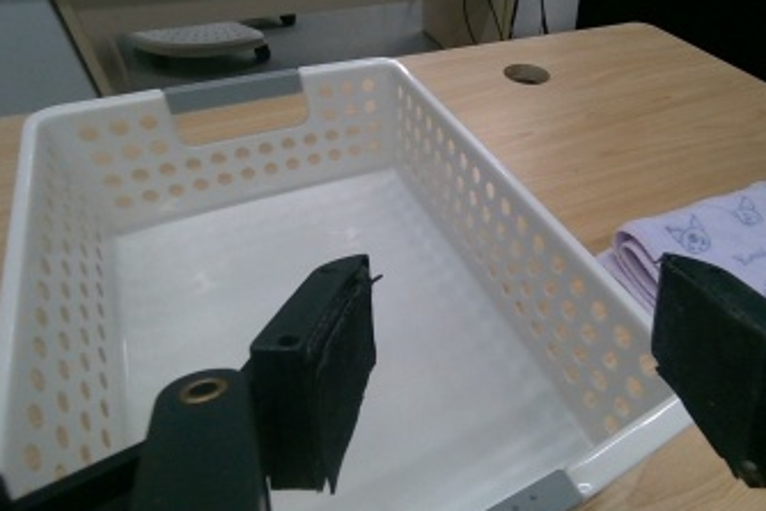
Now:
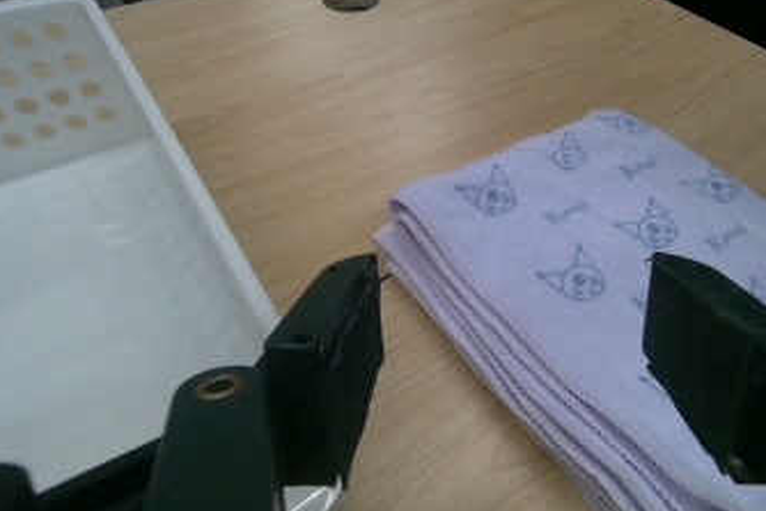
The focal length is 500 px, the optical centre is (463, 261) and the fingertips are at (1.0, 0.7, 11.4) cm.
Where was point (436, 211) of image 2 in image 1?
[656, 244]
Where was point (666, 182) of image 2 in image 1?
out of view
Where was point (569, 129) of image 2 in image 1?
[744, 194]
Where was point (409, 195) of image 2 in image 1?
[634, 229]
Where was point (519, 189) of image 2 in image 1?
[712, 235]
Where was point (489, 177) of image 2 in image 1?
[690, 223]
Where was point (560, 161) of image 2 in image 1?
[742, 218]
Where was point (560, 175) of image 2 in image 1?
[743, 228]
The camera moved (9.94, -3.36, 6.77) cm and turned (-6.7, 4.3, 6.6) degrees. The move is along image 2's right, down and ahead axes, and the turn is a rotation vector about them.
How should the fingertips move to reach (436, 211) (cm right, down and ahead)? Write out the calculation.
In image 1: (656, 244)
Lens distortion: small
Corrected for the turn = (656, 244) rotated by (6.7, -4.3, -6.6) degrees = (610, 166)
Shift in x = 610 - 436 = 174 px
Pixels from centre = 610 - 463 = 147 px
Depth = (focal length * move right - pixels from centre * move ahead) / shift = (500 * 9.94 - 147 * 6.77) / 174 = (4970 - 995.19) / 174 = 3974.81 / 174 = 22.8 cm
Right of the camera = (x - centre x) * depth / focal length = (436 - 463) * 22.8 / 500 = -1.2 cm
Down from the camera = (y - centre y) * depth / focal length = (211 - 261) * 22.8 / 500 = -2.3 cm
Offset = (right, down, depth) - fingertips = (-1.2, -2.3, 22.8) - (1.0, 0.7, 11.4) = (-2.2, -3.0, 11.4) cm
Between the fingers? no
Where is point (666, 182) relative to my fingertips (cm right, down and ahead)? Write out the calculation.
In image 1: out of view, so can't triangulate
Estimated depth ≈ 26.1 cm
Right of the camera = (x - centre x) * depth / focal length = (666 - 463) * 26.1 / 500 = 10.6 cm
Down from the camera = (y - centre y) * depth / focal length = (182 - 261) * 26.1 / 500 = -4.1 cm
Offset = (right, down, depth) - fingertips = (10.6, -4.1, 26.1) - (1.0, 0.7, 11.4) = (9.6, -4.8, 14.7) cm
Between the fingers? no
